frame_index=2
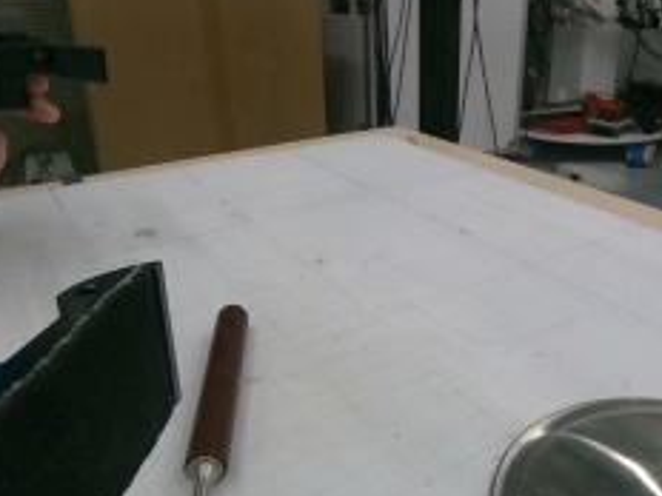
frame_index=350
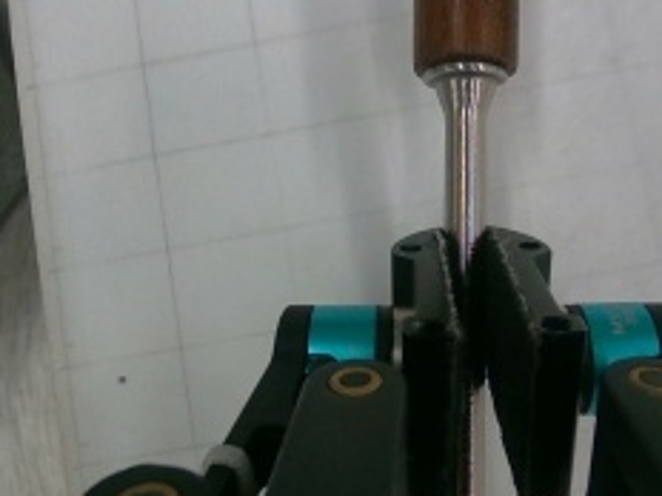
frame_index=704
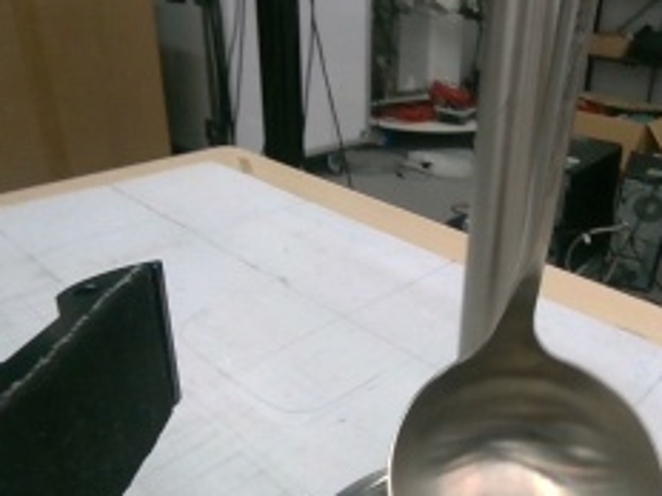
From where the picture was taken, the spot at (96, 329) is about 0.072 m away.
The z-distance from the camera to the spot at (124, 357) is 0.078 m.
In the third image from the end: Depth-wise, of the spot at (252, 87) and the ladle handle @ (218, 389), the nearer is the ladle handle @ (218, 389).
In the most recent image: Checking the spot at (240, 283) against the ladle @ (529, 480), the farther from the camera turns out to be the spot at (240, 283).
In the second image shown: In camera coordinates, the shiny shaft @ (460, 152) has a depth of 0.095 m.
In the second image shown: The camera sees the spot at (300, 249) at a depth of 0.125 m.
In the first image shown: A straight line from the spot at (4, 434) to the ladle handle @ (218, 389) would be 0.232 m long.
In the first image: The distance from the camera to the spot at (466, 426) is 0.267 m.
